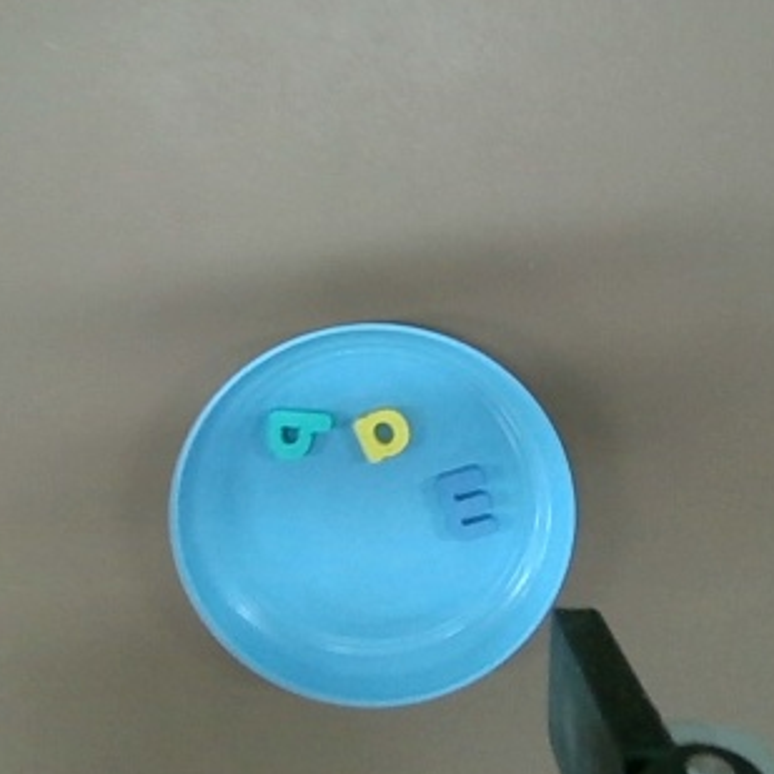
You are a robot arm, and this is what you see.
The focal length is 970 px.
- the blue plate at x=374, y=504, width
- 197 mm
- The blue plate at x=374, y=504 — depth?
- 494 mm
